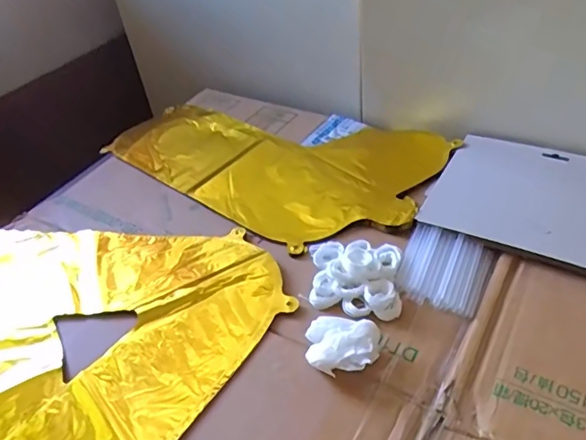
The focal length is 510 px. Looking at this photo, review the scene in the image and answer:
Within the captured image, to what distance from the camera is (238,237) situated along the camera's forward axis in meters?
0.51

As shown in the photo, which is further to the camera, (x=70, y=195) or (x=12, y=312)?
(x=70, y=195)

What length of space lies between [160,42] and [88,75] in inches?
6.48

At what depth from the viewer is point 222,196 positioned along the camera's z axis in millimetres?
564

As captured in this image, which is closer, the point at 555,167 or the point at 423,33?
the point at 555,167

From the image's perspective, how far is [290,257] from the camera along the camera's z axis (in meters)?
0.49

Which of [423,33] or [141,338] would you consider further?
[423,33]

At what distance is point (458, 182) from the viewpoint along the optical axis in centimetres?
52.9

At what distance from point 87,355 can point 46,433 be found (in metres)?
0.07

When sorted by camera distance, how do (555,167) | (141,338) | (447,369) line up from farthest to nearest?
(555,167) > (141,338) > (447,369)

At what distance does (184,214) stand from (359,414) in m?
0.29

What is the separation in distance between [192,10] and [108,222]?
65.0cm

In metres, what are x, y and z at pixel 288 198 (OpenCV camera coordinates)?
(-0.005, -0.023, 0.557)

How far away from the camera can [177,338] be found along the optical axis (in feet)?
1.41

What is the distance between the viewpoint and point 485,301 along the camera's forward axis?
1.419ft

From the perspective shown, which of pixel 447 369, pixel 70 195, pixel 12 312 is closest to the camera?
pixel 447 369

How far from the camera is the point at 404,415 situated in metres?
0.36

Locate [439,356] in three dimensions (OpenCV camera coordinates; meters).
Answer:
(0.113, 0.106, 0.399)

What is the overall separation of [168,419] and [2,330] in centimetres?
20.5

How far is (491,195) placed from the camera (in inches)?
20.06

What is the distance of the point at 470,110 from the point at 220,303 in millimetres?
438

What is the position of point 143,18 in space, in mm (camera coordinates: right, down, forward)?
(-283, -381, 973)

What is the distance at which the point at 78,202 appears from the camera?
59.2 centimetres
